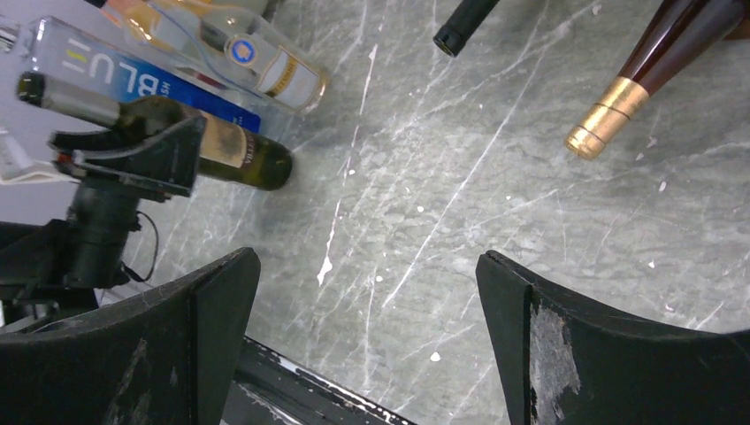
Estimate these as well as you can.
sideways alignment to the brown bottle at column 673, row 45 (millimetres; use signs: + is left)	-215
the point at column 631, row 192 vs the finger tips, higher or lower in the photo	higher
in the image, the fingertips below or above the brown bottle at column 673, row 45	below
